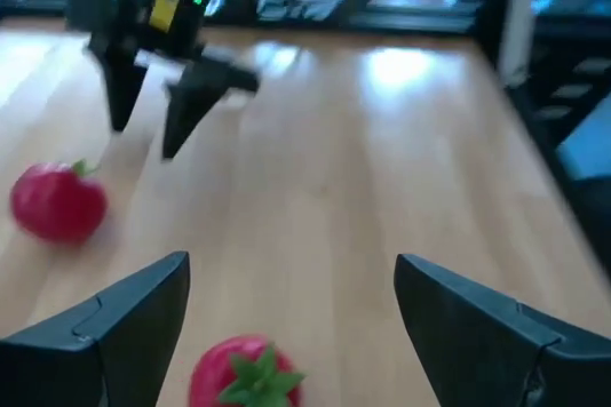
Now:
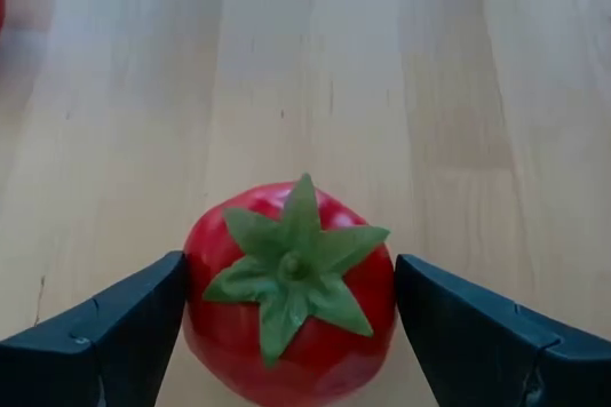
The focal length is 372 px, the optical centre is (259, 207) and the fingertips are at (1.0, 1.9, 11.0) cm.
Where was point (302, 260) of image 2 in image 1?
[266, 385]
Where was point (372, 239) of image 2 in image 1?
[298, 379]
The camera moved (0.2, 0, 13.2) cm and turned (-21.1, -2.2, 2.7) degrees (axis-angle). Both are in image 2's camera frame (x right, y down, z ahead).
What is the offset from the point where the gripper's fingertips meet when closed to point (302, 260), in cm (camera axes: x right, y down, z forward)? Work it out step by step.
Match in image 1: (266, 385)
Lens distortion: small, but the shift is too small to rely on once the turn is undone
Depth ≈ 9.4 cm
Right of the camera = (x - centre x) × depth / focal length = (302 - 259) × 9.4 / 372 = 1.1 cm
Down from the camera = (y - centre y) × depth / focal length = (260 - 207) × 9.4 / 372 = 1.3 cm
From the fingertips = (right, down, depth) - fingertips = (1.1, 1.3, 9.4) - (1.0, 1.9, 11.0) = (0.1, -0.6, -1.6) cm
Is that point where the fingertips would close? maybe
